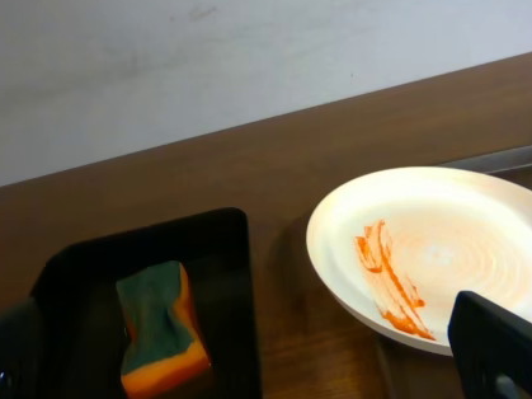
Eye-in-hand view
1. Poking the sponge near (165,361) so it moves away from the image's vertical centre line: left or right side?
Right
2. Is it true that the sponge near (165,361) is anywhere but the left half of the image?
No
